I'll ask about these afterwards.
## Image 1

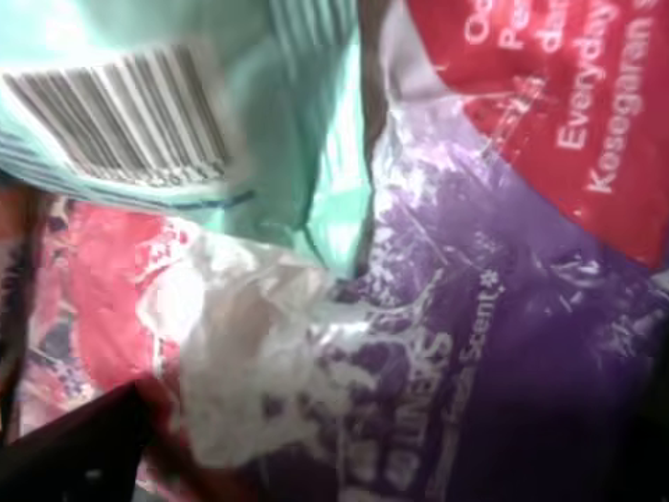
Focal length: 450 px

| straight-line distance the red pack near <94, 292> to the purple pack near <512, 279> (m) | 0.083 |
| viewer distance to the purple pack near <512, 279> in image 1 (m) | 0.068 |
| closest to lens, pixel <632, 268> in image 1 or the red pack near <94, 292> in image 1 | pixel <632, 268> in image 1 |
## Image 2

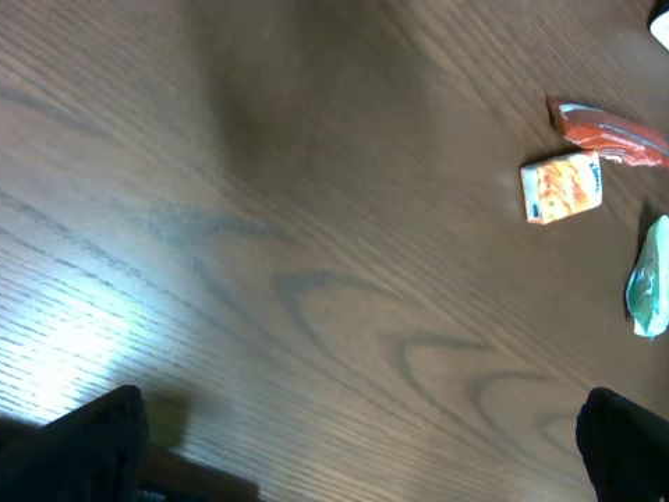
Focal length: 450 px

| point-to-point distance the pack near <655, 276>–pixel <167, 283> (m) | 0.480 |
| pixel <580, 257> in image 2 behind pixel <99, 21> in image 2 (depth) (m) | 0.151 |
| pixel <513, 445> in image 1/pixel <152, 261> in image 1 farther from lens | pixel <152, 261> in image 1 |
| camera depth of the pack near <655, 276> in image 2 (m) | 0.461 |
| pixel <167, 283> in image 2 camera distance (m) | 0.328 |
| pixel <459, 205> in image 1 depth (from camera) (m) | 0.071 |
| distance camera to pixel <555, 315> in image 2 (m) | 0.446 |
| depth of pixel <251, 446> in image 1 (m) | 0.083 |
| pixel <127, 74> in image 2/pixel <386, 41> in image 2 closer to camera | pixel <127, 74> in image 2 |
